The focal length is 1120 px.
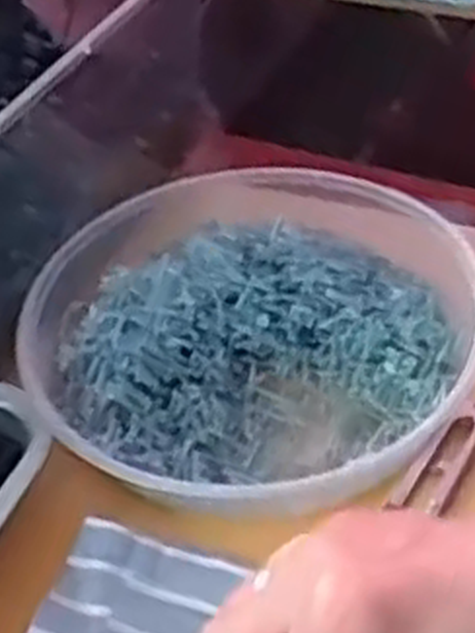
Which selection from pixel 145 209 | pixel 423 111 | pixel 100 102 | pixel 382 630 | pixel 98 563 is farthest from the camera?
pixel 423 111

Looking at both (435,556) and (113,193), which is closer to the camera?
(435,556)

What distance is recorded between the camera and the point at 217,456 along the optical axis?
52.1cm

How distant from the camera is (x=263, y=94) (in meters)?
1.42

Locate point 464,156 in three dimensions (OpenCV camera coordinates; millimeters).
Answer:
(301, -212, 1468)

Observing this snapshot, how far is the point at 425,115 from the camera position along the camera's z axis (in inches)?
55.12

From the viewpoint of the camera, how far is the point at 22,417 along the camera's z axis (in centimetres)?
52.2

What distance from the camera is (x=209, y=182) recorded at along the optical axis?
64.4 centimetres

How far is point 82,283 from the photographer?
24.08 inches

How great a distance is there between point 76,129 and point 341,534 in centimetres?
38.2

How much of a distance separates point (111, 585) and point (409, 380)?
16.9 centimetres

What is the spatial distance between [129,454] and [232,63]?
0.93 meters

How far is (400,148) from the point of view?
1467 millimetres

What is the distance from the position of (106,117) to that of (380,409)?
10.46 inches

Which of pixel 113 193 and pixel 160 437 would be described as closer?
pixel 160 437

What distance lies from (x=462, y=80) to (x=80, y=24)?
0.48 metres

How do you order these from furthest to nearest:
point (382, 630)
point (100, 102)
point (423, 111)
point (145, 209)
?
point (423, 111) > point (100, 102) > point (145, 209) > point (382, 630)

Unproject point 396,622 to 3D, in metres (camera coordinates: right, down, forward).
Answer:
(0.045, 0.085, 0.322)

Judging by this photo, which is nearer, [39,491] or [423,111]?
[39,491]

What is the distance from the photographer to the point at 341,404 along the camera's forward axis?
54.4 cm

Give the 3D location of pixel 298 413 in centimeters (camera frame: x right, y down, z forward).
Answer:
(3.0, 4.6, 54.7)

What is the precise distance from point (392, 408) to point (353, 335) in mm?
43

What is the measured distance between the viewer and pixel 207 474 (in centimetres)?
51.5
